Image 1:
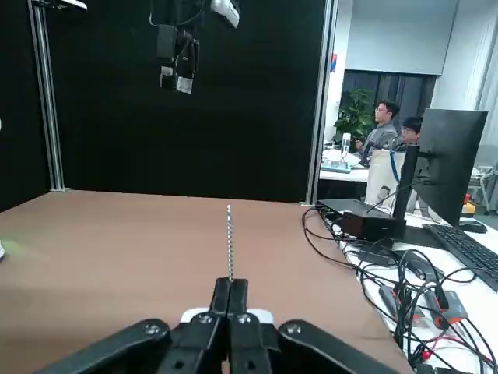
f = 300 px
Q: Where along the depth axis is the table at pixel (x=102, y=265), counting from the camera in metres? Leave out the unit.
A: 0.779
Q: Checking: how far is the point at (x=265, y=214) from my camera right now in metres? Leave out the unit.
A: 1.224
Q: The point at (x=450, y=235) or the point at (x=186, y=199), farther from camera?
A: point at (x=186, y=199)
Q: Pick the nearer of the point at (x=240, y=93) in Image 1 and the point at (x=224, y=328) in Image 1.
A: point at (x=224, y=328) in Image 1
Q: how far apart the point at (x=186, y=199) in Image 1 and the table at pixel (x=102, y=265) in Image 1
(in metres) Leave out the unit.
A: 0.591
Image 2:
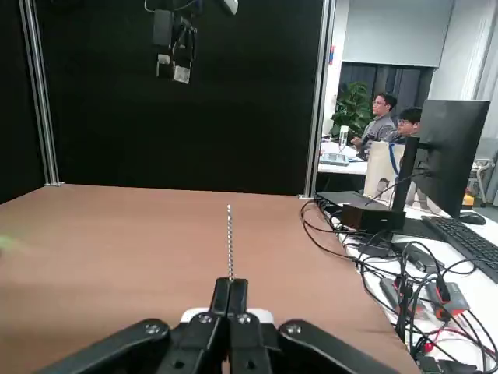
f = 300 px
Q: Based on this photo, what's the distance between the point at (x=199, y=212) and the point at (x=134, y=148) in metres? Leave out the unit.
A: 0.455
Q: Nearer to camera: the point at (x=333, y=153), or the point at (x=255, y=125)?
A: point at (x=255, y=125)
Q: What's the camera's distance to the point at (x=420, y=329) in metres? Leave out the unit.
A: 0.591
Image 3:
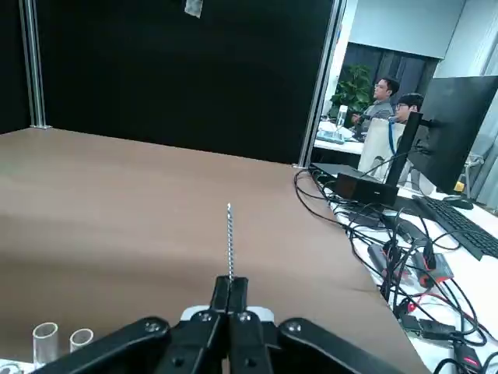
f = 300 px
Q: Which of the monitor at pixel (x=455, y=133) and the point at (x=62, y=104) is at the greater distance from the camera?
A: point at (x=62, y=104)
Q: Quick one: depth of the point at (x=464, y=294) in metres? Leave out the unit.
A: 0.586
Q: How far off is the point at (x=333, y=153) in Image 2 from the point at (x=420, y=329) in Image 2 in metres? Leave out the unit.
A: 1.966
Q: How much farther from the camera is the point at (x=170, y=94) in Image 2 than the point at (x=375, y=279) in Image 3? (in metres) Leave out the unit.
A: 0.617
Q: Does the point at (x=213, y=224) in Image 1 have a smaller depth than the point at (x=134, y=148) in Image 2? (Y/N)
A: Y
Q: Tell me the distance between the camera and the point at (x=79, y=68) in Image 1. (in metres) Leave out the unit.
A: 1.244
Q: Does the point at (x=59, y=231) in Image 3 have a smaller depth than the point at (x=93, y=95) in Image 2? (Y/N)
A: Y
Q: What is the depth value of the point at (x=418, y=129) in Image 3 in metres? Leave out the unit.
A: 1.063
